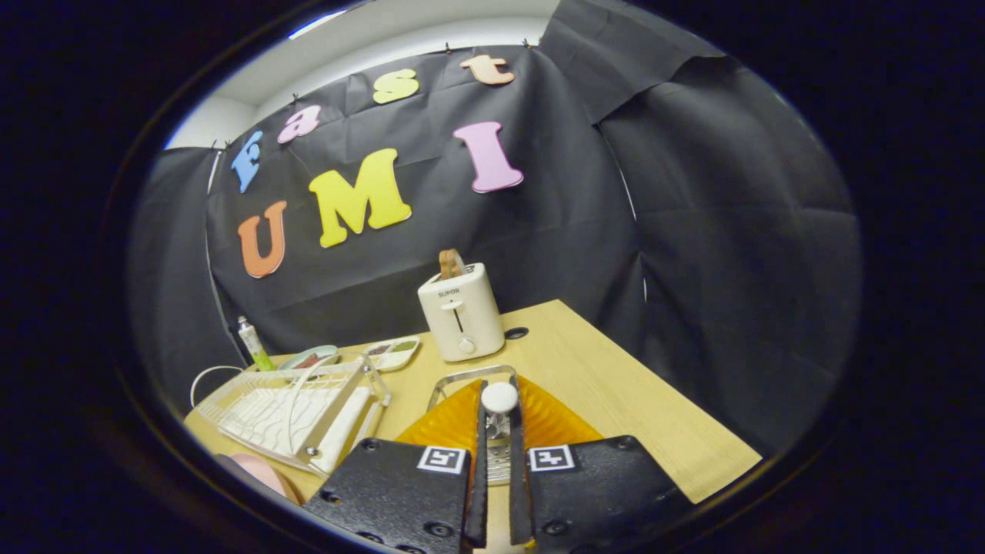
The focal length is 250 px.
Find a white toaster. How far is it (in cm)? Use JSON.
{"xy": [462, 312], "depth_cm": 39.2}
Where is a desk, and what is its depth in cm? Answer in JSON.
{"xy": [616, 385], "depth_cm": 25.2}
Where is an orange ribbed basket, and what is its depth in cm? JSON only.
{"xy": [550, 419], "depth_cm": 9.5}
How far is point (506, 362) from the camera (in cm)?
38.9
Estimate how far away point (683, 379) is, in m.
0.599
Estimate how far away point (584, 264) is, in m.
0.745
